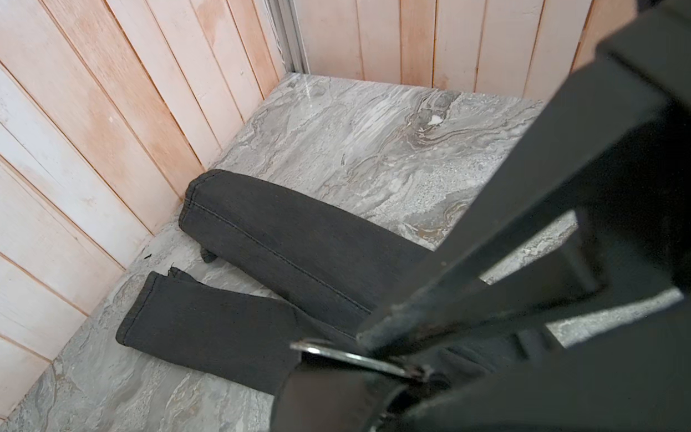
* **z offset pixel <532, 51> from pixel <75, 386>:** 0.17 meters
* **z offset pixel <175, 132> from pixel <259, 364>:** 0.14 meters
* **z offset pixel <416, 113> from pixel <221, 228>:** 0.13 meters
